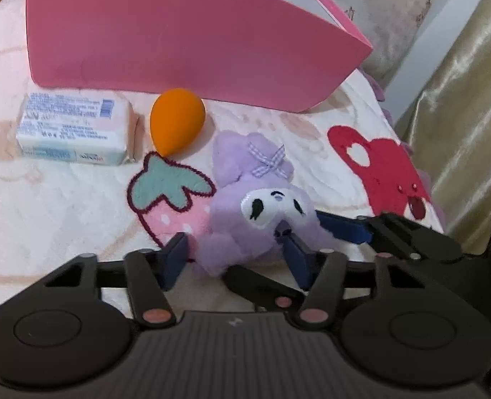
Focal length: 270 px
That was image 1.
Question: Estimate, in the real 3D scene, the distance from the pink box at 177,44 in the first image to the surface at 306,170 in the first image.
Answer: Between the pink box at 177,44 in the first image and the surface at 306,170 in the first image, the distance is 6.0 inches.

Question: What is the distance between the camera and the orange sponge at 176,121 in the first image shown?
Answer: Along the camera's viewing axis, the orange sponge at 176,121 in the first image shown is 6.5 inches out.

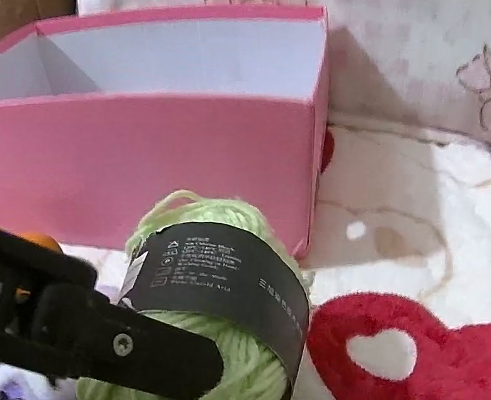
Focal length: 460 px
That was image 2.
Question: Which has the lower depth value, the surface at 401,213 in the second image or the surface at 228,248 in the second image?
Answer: Between the surface at 401,213 in the second image and the surface at 228,248 in the second image, the one more in the foreground is the surface at 228,248 in the second image.

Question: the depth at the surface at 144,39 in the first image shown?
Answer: The depth of the surface at 144,39 in the first image shown is 5.7 inches.

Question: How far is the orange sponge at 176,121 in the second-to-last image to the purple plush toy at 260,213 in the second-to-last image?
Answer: Measured point to point, the orange sponge at 176,121 in the second-to-last image and the purple plush toy at 260,213 in the second-to-last image are 3.1 inches apart.

